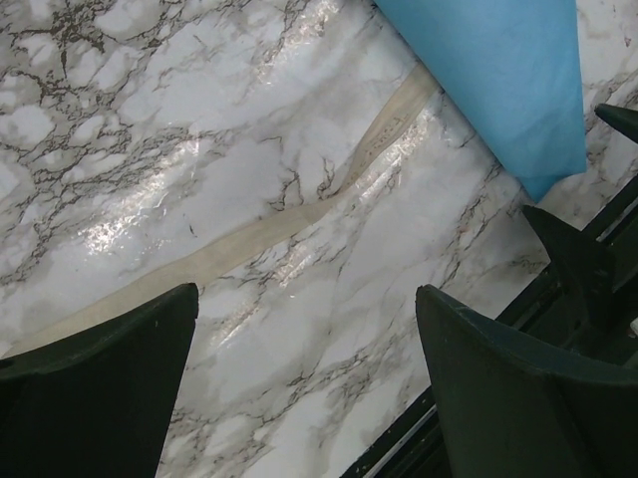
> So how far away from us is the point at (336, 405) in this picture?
33.4 centimeters
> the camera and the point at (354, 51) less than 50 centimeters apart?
yes
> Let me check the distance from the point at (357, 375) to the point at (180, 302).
23.4 centimeters
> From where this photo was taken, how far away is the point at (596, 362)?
7.7 centimeters
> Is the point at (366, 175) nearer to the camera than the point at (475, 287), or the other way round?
the point at (366, 175)
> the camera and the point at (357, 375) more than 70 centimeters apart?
no
